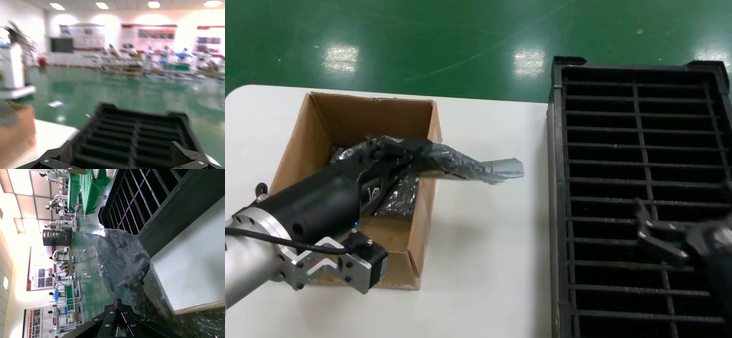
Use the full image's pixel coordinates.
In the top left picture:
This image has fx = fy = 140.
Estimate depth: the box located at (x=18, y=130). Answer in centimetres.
46.4 centimetres

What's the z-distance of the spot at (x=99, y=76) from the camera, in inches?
222.3 inches

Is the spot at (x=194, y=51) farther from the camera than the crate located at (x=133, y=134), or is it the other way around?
The spot at (x=194, y=51)

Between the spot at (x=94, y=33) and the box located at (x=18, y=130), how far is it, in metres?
6.536 metres

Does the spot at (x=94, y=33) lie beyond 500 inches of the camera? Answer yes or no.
No

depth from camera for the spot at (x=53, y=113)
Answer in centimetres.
244.1 centimetres

